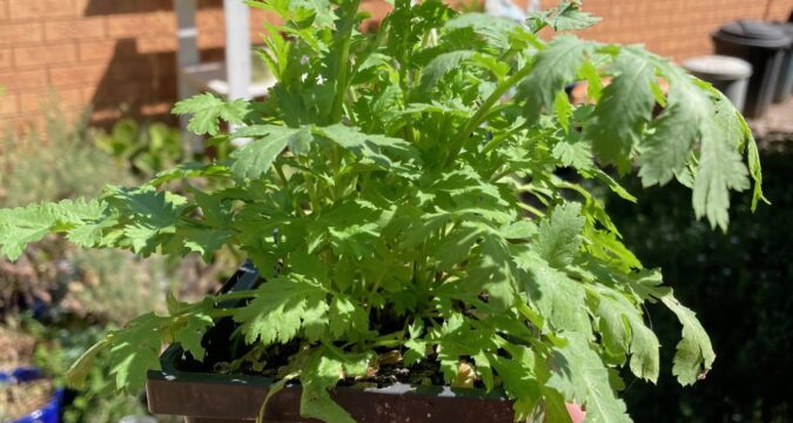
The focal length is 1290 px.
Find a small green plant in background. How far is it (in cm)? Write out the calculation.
Pixel: (141, 146)
Edges: (93, 136), (182, 153)
Size in pixels = sqrt((182 - 93)**2 + (153 - 136)**2) = 91 px
Real size ~ 22.0 cm
Depth = focal length * real size / size in pixels = 1290 * 22.0 / 91 = 311.9 cm
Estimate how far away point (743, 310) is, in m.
2.575
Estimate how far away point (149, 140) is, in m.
3.195
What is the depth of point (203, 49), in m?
3.327
